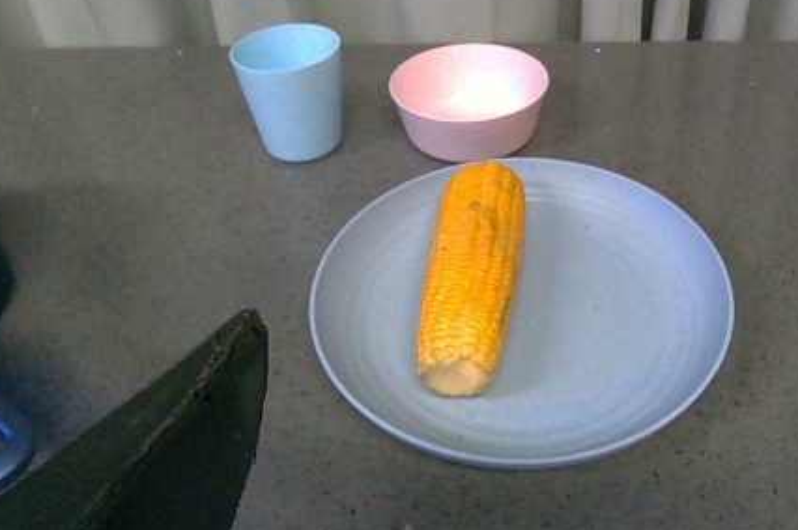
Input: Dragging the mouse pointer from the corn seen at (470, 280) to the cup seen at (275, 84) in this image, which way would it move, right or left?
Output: left
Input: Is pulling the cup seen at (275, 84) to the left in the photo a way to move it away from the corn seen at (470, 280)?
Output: yes
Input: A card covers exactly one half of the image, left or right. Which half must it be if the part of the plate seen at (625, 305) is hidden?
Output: right
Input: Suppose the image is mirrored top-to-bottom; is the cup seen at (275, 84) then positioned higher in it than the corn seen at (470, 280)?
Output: no
